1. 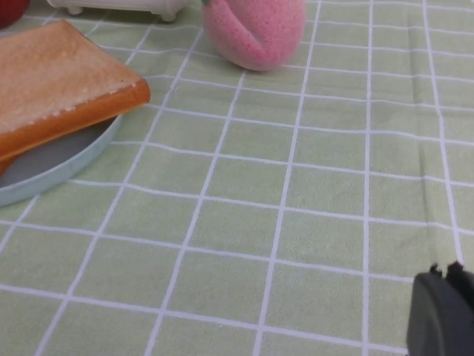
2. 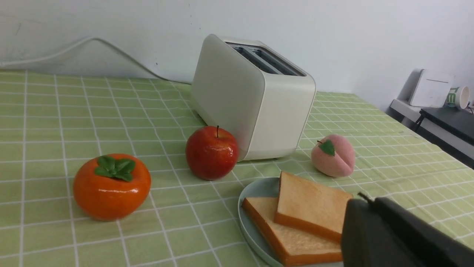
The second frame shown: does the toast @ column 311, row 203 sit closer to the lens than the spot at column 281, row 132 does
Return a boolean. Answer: True
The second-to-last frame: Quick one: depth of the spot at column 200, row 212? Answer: 29.5 centimetres.
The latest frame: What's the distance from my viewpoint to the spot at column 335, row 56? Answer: 102.4 centimetres.
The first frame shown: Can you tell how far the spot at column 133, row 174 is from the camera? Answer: 31.9 centimetres.
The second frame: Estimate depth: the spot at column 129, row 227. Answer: 39.4 centimetres.
